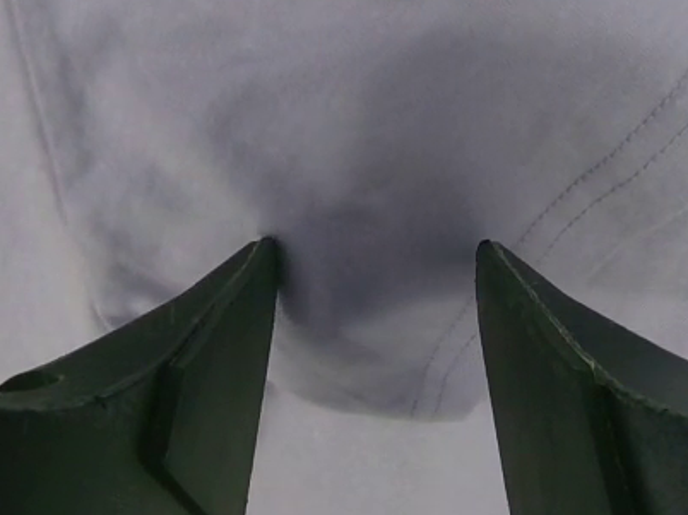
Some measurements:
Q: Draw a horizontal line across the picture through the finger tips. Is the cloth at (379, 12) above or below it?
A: Above.
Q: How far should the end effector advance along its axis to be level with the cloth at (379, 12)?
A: 0.034 meters.
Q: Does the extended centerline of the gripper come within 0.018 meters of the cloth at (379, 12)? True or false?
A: False.
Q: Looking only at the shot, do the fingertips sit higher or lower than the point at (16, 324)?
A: Higher.
